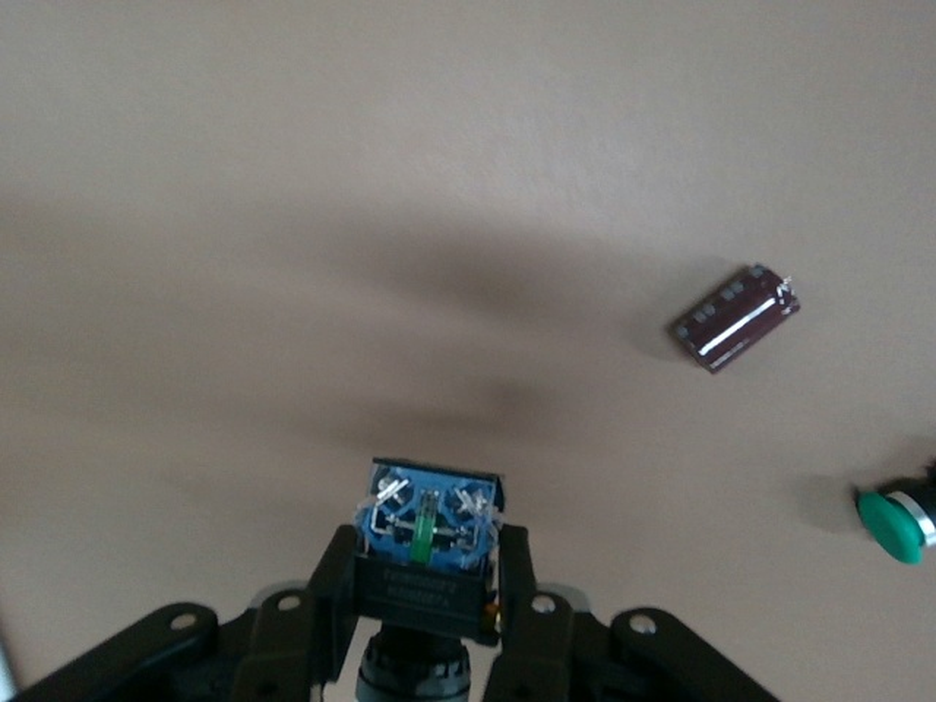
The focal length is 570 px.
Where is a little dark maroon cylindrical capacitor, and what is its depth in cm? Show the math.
Position in the image: (736, 316)
Opposite edges: (686, 352), (783, 278)
Apparent size = √((783 − 686)² + (352 − 278)²) = 122 px
Physical size ≈ 5.5 cm
Distance from the camera = focal length × physical size / apparent size = 570 × 5.5 / 122 = 25.7 cm
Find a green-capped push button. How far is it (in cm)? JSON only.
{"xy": [894, 527], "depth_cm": 28.5}
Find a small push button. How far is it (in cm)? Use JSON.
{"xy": [427, 546], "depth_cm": 14.2}
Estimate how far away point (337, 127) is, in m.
0.28
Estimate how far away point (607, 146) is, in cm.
27.4
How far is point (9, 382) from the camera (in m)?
0.33
